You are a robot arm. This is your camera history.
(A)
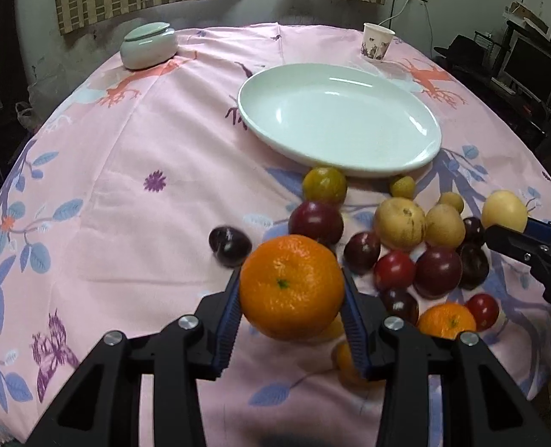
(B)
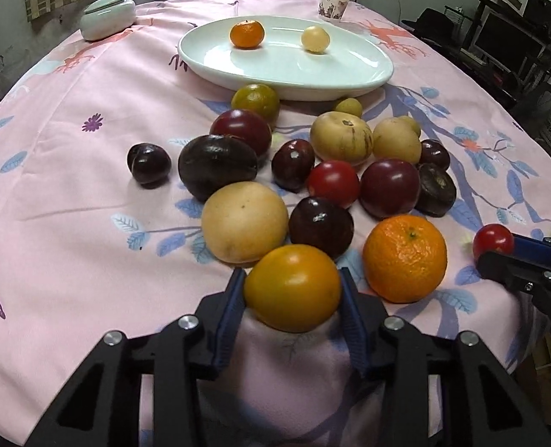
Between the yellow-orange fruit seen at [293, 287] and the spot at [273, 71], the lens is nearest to the yellow-orange fruit seen at [293, 287].
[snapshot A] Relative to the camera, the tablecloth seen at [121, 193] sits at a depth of 9 in.
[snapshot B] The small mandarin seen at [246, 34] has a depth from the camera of 10 in.
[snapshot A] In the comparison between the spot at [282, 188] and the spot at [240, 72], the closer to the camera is the spot at [282, 188].
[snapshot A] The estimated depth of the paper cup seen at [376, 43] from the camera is 17 in.
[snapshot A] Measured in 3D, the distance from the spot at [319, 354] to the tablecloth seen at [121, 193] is 9 in.
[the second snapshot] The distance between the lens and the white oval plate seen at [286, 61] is 11 in.
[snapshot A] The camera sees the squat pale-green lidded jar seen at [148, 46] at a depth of 16 in.
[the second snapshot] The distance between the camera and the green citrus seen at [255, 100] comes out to 7 in.
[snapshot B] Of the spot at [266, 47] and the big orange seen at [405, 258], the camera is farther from the spot at [266, 47].
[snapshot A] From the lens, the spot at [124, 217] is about 9 in away.
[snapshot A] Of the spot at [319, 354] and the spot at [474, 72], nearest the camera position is the spot at [319, 354].
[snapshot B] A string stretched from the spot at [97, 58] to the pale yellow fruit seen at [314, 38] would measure 14 in.
